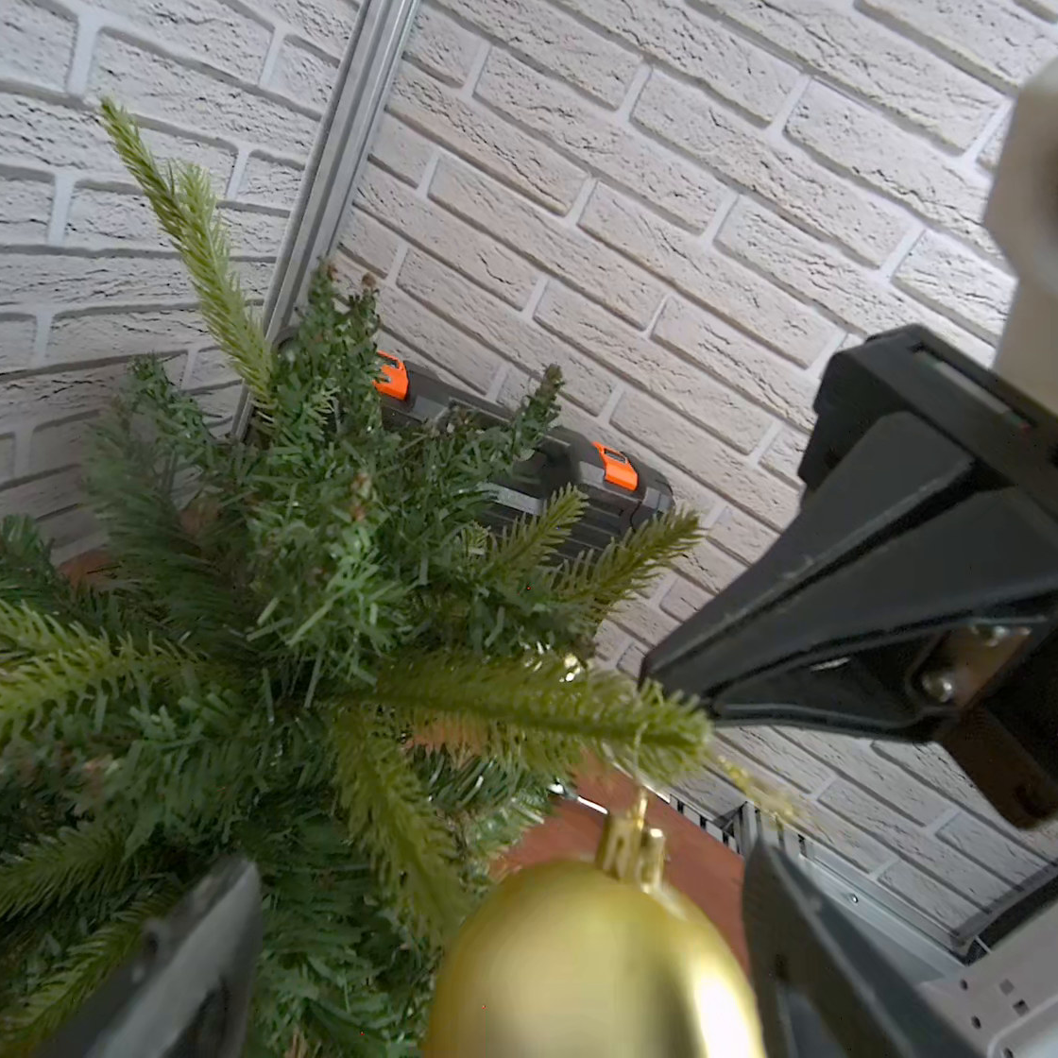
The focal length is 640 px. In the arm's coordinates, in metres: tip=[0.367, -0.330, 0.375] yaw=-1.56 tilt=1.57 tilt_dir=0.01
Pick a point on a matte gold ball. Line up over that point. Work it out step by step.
Matte gold ball: at (586, 969)
Where the gripper would land: (486, 900)
Offset right in the picture ≈ 0.012 m
Offset up in the picture ≈ -0.011 m
Picture right, in the arm's axes = (cos(yaw), sin(yaw)) = (cos(-1.56), sin(-1.56)) = (0.011, -1.000)
Picture up, in the arm's axes = (-sin(yaw), cos(yaw)) = (1.000, 0.011)
Move = offset right * picture right + offset up * picture up = 0.012 * (0.011, -1.000) + (-0.011) * (1.000, 0.011) = (-0.011, -0.012) m
Target = tip + move = (0.367, -0.330) + (-0.011, -0.012) = (0.356, -0.342) m
Distance to move = sqrt((-0.011)^2 + (-0.012)^2) = 0.016 m
Lined up before the move (within 0.02 m)? 0.016 < 0.02, so yes
